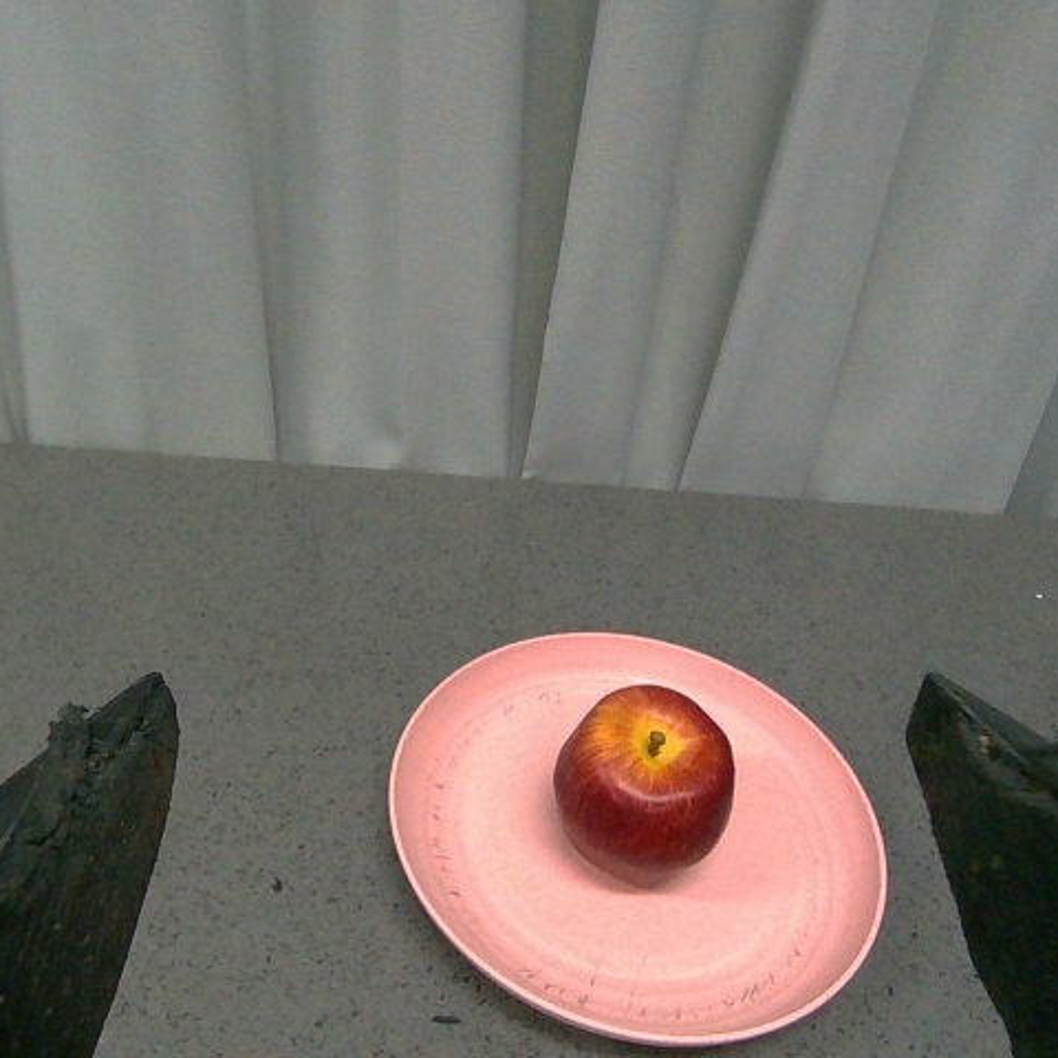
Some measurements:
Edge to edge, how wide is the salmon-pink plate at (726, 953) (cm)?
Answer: 22.3 centimetres.
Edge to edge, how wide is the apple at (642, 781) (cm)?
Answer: 7.5 centimetres.
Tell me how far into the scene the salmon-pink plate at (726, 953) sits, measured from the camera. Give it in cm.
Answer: 37.3 centimetres.
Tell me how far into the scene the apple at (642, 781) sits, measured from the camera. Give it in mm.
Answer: 367 millimetres.
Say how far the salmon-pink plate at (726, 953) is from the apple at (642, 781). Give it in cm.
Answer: 8.4 centimetres.
